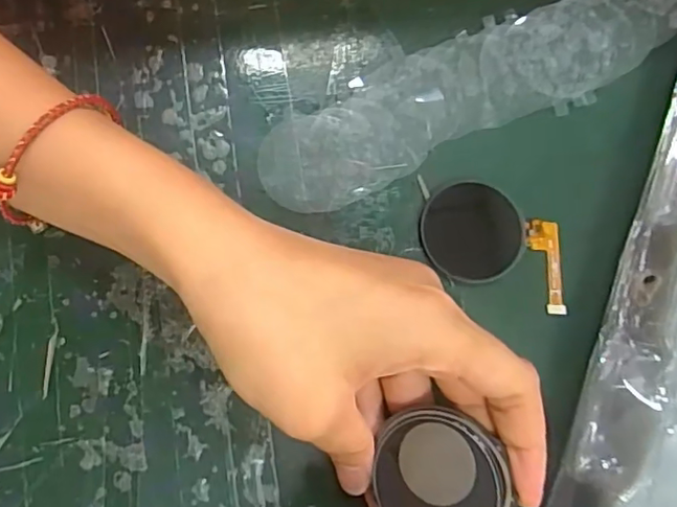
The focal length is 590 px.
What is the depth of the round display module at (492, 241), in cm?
23.8
